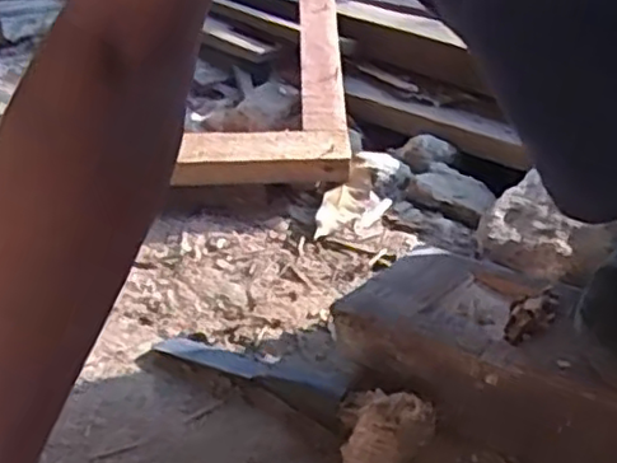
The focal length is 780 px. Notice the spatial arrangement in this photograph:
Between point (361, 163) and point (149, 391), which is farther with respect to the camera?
point (361, 163)

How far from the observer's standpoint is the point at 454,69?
833mm

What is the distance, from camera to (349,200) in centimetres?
69.2

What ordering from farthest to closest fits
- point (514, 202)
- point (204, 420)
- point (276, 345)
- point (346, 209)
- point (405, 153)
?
point (405, 153), point (346, 209), point (514, 202), point (276, 345), point (204, 420)

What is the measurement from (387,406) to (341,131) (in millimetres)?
354

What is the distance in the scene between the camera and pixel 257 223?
0.702 meters

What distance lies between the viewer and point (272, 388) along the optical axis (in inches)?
20.12

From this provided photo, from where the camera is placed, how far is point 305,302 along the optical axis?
592mm

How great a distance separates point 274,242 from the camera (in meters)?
0.666

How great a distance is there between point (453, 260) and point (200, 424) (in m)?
0.197

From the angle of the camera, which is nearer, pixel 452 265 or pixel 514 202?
pixel 452 265

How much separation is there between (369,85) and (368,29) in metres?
0.071

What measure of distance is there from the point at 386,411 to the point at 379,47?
552 mm

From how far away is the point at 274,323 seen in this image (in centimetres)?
56.7

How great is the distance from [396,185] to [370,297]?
26.6cm

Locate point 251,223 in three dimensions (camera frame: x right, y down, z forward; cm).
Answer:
(-5.1, -0.8, 70.1)

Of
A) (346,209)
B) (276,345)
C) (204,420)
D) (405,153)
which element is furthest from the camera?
(405,153)

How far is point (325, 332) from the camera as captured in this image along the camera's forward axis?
560 mm

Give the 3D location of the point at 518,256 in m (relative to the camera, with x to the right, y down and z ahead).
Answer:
(0.155, 0.018, 0.565)

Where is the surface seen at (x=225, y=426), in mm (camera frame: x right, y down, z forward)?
(-50, 120, 488)

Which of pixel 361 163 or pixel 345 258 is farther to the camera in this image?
pixel 361 163

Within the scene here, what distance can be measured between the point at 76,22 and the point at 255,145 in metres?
0.376

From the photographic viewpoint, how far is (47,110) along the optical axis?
1.089 ft
